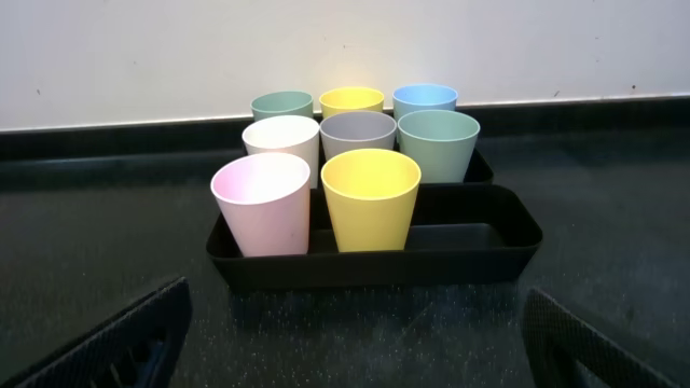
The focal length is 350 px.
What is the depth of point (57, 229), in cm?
38.3
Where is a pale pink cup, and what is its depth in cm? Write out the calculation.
Location: (260, 184)
Edges: (260, 153), (260, 255)
Apparent span = 255 - 153 = 102 px
Actual span ≈ 8.6 cm
Distance = focal length * actual span / apparent span = 350 * 8.6 / 102 = 29.5 cm
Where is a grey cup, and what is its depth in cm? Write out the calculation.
Location: (358, 129)
Edges: (321, 138), (396, 126)
Apparent span = sqrt((396 - 321)^2 + (138 - 126)^2) = 76 px
Actual span ≈ 7.6 cm
Distance = focal length * actual span / apparent span = 350 * 7.6 / 76 = 35.0 cm
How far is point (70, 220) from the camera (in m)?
0.40
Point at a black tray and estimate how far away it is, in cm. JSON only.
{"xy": [475, 232], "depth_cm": 33.1}
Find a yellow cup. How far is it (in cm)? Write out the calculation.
Location: (370, 177)
Edges: (370, 148), (374, 250)
Apparent span = sqrt((374 - 370)^2 + (250 - 148)^2) = 102 px
Actual span ≈ 8.6 cm
Distance = focal length * actual span / apparent span = 350 * 8.6 / 102 = 29.5 cm
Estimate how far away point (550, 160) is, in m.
0.43
